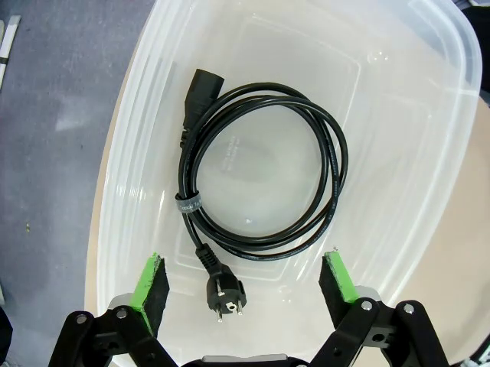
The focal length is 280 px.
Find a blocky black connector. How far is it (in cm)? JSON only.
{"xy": [207, 84], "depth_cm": 19.6}
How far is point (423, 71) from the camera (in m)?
0.179
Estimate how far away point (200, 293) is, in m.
0.297
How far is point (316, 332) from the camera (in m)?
0.358
